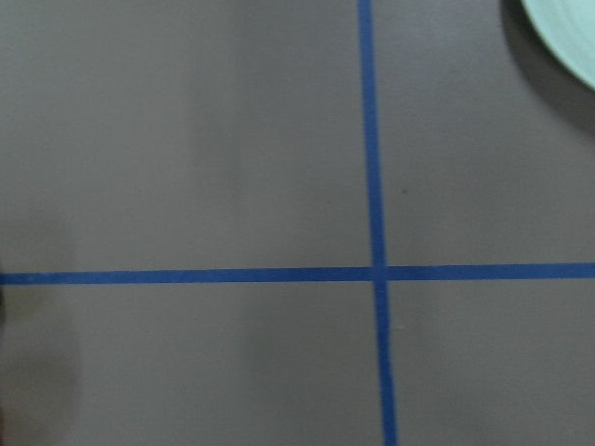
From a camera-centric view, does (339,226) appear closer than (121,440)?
Yes

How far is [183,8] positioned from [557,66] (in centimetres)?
28.0

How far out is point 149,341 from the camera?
1.188ft

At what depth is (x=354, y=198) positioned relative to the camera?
1.090ft

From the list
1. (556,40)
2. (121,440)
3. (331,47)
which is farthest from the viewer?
(121,440)

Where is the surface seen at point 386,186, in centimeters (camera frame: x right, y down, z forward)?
(6.4, -2.6, 32.8)

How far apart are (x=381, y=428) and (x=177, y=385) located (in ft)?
0.52

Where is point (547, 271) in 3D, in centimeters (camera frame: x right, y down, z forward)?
(16.7, 3.2, 30.5)

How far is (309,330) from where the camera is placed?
0.34 m

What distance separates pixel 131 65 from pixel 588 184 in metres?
0.35

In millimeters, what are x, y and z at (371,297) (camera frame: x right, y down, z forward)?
(53, 53, 329)

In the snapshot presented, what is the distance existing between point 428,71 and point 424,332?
0.603ft

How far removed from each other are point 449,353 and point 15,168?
15.00 inches

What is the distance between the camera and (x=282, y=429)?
1.113ft

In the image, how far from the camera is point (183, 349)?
356mm

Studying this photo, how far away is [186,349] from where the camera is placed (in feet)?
1.17

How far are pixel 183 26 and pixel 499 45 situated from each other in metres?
0.24

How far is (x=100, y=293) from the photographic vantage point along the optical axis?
37.2 centimetres

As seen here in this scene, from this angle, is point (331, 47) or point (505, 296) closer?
point (505, 296)

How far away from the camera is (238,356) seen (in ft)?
1.14

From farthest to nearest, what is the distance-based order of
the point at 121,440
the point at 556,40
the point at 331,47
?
the point at 121,440 → the point at 331,47 → the point at 556,40

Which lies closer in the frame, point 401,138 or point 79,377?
point 401,138

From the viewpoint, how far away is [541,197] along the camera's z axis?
30.6 cm
